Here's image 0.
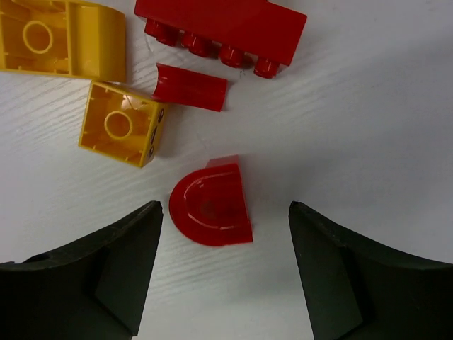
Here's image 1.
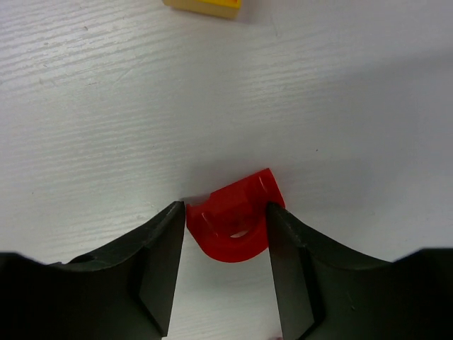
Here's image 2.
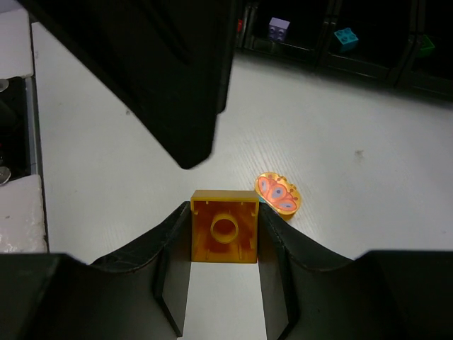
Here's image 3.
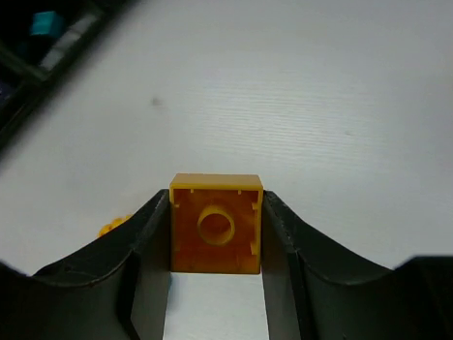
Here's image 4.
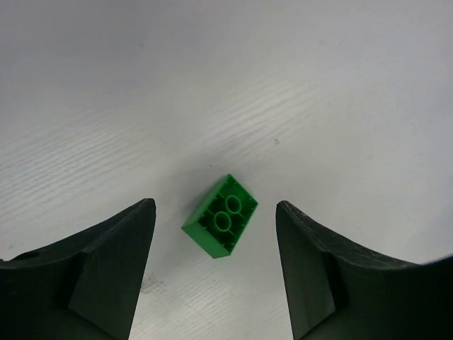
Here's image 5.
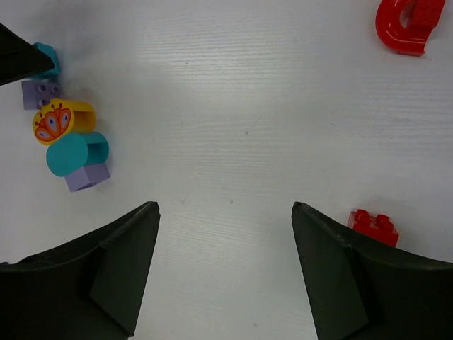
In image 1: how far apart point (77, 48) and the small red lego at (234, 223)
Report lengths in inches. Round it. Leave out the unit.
4
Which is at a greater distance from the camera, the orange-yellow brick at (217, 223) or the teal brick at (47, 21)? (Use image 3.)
teal brick
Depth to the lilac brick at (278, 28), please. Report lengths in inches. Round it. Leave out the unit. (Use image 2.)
18
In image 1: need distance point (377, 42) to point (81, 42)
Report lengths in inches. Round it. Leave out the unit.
5
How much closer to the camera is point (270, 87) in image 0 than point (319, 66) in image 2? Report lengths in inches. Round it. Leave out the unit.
12
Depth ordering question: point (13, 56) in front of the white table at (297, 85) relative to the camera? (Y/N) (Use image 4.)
Y
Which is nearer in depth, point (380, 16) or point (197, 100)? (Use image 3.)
point (380, 16)
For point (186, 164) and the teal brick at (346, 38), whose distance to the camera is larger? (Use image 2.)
teal brick at (346, 38)
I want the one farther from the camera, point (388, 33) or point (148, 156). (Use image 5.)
point (148, 156)
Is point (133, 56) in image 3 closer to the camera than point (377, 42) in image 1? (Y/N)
N
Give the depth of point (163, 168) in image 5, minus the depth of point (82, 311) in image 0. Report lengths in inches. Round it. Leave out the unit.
9
